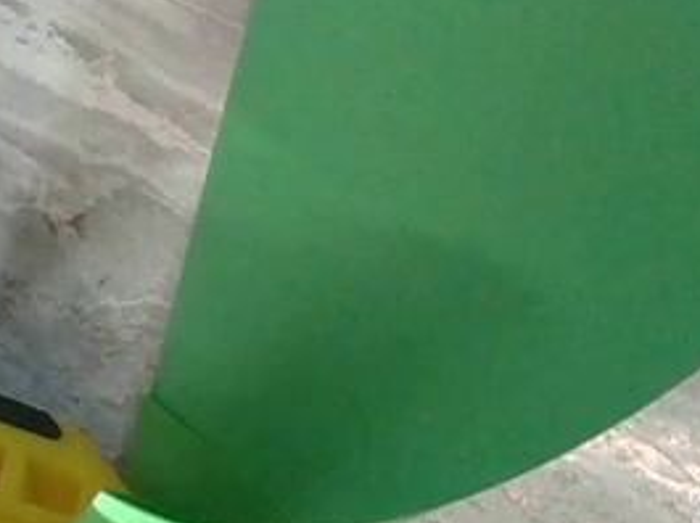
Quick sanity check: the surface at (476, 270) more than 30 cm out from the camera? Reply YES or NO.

NO.

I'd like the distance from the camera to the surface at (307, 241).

Roughly 15.7 cm from the viewpoint.

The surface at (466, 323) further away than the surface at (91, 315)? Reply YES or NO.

NO.

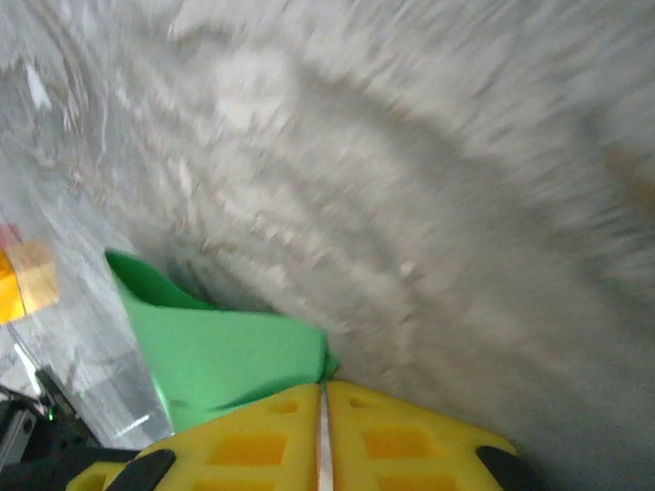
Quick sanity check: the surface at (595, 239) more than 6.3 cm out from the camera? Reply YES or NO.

NO.

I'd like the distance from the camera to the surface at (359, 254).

Roughly 7.4 cm from the viewpoint.

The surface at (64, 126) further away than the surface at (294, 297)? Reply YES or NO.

YES.

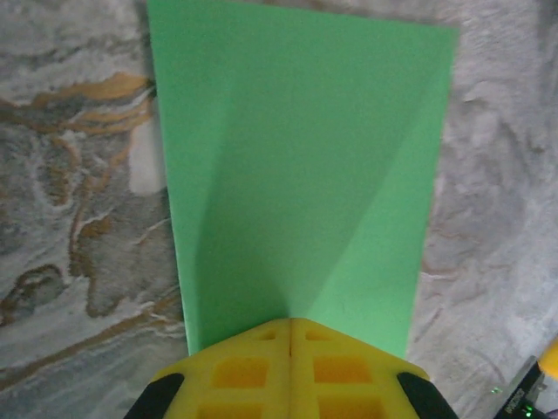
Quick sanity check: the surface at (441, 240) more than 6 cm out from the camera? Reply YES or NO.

YES.

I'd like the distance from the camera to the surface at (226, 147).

Roughly 6.8 cm from the viewpoint.

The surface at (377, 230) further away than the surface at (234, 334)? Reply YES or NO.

YES.

